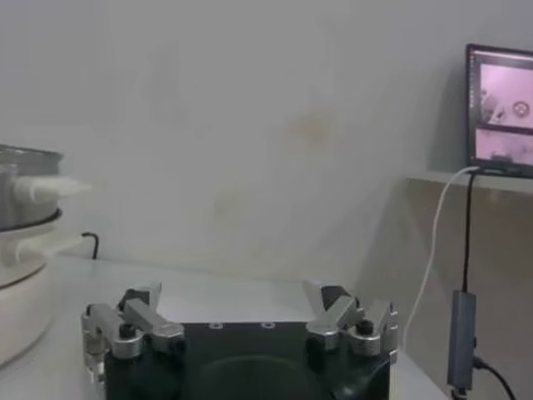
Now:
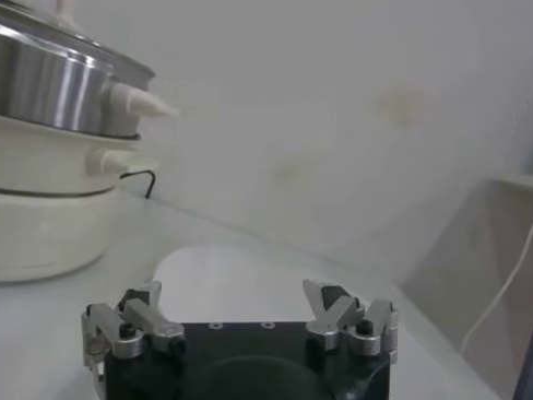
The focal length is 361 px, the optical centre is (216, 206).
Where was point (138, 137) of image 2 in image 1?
[59, 214]
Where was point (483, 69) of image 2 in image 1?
[372, 85]
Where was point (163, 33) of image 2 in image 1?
[80, 102]
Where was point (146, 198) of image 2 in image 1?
[93, 258]
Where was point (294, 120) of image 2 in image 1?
[218, 160]
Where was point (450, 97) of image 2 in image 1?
[351, 114]
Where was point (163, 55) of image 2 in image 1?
[84, 122]
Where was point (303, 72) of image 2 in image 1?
[217, 115]
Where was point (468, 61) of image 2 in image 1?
[358, 81]
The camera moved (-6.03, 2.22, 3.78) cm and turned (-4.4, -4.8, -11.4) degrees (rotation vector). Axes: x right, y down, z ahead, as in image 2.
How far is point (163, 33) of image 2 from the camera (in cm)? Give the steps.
Same point in image 1: (80, 102)
Lens distortion: small
Without the rotation = (80, 102) rotated by (4.4, 4.8, 11.4) degrees = (136, 52)
Parallax in x = 136 − 163 = -27 px
Pixels from centre = 136 − 216 = -80 px
Depth = (focal length × move right − pixels from centre × move ahead) / parallax = (361 × (-6.03) − (-80) × 3.78) / (-27) = (-2176.83 − (-302.4)) / (-27) = -1874.43 / (-27) = 69.4 cm
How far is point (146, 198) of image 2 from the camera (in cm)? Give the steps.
Same point in image 1: (93, 258)
Lens distortion: small
Without the rotation = (93, 258) rotated by (4.4, 4.8, 11.4) degrees = (121, 208)
Parallax in x = 121 − 146 = -25 px
Pixels from centre = 121 − 216 = -95 px
Depth = (focal length × move right − pixels from centre × move ahead) / parallax = (361 × (-6.03) − (-95) × 3.78) / (-25) = (-2176.83 − (-359.1)) / (-25) = -1817.73 / (-25) = 72.7 cm
